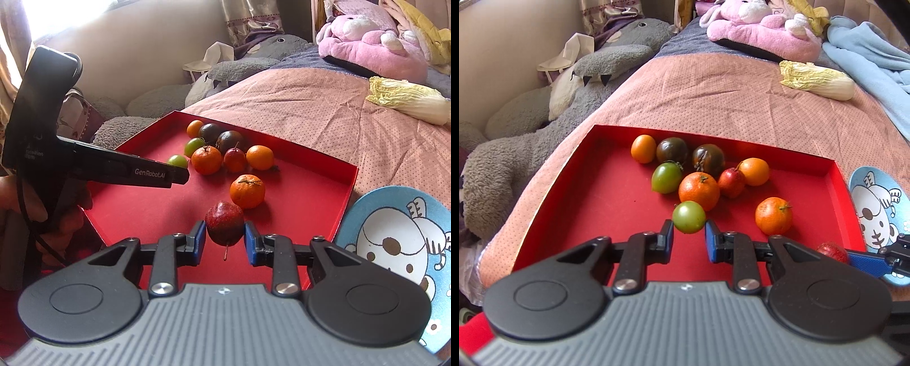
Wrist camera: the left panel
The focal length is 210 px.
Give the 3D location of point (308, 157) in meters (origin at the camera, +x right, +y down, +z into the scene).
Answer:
(0.107, -0.024, 0.256)

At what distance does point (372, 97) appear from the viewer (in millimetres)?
356

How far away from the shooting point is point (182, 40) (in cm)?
115.7

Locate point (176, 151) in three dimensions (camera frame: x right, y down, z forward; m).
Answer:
(-0.080, -0.041, 0.339)

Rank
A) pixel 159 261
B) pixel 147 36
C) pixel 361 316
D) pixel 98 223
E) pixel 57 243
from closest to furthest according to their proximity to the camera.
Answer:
1. pixel 361 316
2. pixel 159 261
3. pixel 57 243
4. pixel 98 223
5. pixel 147 36

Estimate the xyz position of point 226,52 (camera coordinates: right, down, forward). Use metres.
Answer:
(0.010, -0.747, 1.117)

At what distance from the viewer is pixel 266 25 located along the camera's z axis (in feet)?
3.804

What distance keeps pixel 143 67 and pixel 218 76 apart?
556 millimetres

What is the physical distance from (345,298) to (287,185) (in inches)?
8.37

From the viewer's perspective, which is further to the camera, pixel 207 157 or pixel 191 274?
pixel 207 157

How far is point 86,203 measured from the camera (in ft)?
0.496

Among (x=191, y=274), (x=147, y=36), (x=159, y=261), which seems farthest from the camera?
(x=147, y=36)

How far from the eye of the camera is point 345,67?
478 millimetres

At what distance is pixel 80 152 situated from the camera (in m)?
0.108

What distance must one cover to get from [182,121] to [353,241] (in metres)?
0.348

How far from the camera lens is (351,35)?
17.13 inches

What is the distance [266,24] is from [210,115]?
1236 mm

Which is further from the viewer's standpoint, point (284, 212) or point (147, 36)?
point (147, 36)

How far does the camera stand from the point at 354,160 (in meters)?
0.264

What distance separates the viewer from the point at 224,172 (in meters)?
0.286

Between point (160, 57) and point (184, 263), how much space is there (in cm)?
134.8

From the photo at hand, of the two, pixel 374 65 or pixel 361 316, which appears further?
pixel 374 65

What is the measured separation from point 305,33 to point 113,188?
1560mm
